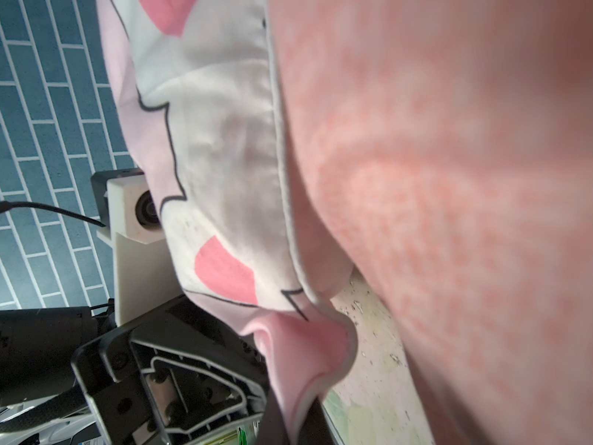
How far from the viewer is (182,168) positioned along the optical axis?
7.2 cm

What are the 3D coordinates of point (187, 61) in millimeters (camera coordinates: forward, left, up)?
(65, 29, 39)

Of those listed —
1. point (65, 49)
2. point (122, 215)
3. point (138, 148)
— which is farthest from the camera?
point (65, 49)

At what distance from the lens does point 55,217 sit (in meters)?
0.507

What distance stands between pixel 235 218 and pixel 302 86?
3.5 cm

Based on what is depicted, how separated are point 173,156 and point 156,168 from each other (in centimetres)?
1.3

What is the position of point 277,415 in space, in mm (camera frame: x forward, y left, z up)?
(67, 5, -49)

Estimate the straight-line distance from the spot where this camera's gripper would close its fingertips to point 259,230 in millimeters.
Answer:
57

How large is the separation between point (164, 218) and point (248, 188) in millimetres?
44

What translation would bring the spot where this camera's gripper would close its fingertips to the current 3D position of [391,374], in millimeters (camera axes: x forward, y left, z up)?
(58, -61, -33)

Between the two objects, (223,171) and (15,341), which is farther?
(15,341)

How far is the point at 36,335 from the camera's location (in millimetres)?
148

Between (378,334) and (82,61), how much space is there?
695 millimetres

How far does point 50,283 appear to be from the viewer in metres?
0.520

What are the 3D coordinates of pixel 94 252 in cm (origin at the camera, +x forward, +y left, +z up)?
(54.4, 46.1, -6.4)

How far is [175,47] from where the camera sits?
67mm

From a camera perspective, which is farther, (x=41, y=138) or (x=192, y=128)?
(x=41, y=138)

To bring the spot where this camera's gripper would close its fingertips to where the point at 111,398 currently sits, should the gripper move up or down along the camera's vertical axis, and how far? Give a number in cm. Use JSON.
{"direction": "down", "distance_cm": 3.0}

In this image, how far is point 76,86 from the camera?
0.491m

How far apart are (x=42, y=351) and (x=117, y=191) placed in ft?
0.405

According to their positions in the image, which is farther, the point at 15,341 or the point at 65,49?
the point at 65,49

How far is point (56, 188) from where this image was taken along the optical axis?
0.496m

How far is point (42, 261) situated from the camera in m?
0.509

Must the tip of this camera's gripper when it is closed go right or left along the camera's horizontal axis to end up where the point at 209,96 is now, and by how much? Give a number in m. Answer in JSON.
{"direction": "left", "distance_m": 0.018}

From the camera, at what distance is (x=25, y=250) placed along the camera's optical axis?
1.622 feet

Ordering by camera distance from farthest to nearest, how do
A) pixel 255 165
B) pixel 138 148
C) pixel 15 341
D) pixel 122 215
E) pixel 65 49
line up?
pixel 65 49
pixel 15 341
pixel 122 215
pixel 138 148
pixel 255 165
